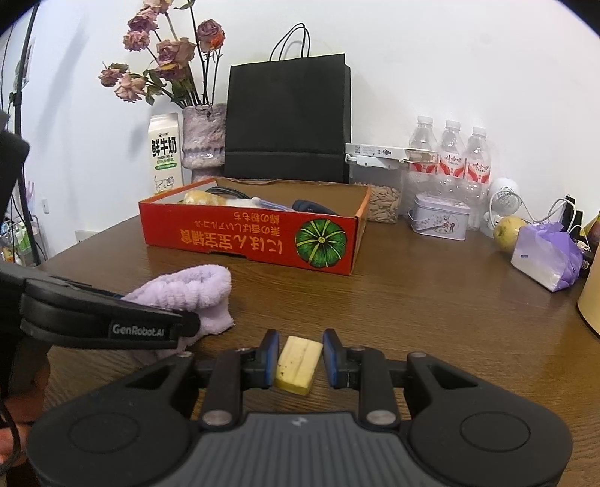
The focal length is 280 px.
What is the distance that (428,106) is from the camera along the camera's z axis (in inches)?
18.52

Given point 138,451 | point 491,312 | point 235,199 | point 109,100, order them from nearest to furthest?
1. point 138,451
2. point 491,312
3. point 235,199
4. point 109,100

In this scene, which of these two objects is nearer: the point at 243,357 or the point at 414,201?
the point at 243,357

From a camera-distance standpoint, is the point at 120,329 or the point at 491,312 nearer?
the point at 120,329

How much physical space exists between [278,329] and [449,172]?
46.5 centimetres

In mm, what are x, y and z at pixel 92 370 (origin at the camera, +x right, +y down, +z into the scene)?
(-168, 81, 168)

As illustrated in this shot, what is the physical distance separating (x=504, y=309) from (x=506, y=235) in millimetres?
199

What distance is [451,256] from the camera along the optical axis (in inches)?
15.00

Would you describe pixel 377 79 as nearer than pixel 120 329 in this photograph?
No

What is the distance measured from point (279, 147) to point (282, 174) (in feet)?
0.178

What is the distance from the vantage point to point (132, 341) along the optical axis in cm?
10.9

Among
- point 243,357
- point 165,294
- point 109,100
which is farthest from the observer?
point 109,100

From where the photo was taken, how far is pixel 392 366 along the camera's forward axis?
9.0 centimetres

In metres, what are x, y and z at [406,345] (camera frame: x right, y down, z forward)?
(0.087, 0.062, 0.213)

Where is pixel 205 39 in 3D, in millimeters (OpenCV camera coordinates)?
(-180, -436, 366)

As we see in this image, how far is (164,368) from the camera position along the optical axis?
79mm

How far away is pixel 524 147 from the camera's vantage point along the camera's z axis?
42.5 centimetres

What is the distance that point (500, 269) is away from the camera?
34.2 cm

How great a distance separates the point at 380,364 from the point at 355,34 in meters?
0.659

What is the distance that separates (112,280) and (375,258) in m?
0.347

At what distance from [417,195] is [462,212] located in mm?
92

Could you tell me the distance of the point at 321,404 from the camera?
0.163 meters

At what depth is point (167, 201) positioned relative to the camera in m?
0.421
